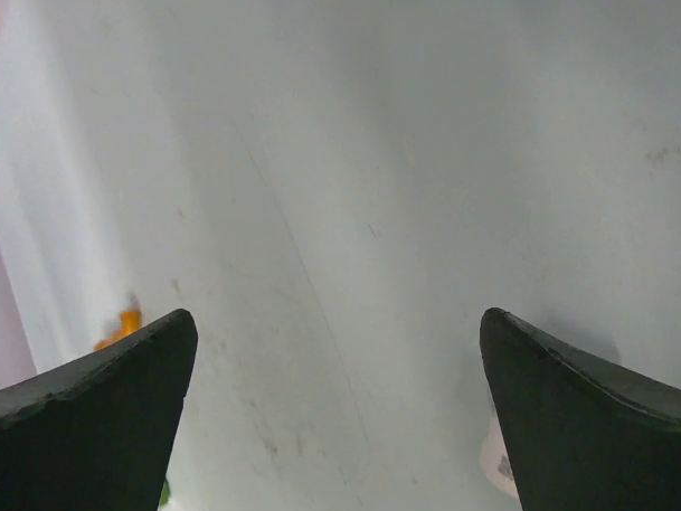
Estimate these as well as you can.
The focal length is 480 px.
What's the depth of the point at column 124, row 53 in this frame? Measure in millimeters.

448 millimeters

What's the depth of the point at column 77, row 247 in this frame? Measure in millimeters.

590 millimeters

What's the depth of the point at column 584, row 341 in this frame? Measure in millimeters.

229 millimeters

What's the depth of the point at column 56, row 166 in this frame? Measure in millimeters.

590 millimeters

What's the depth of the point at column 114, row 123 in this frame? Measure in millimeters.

481 millimeters

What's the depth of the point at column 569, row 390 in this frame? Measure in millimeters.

90 millimeters

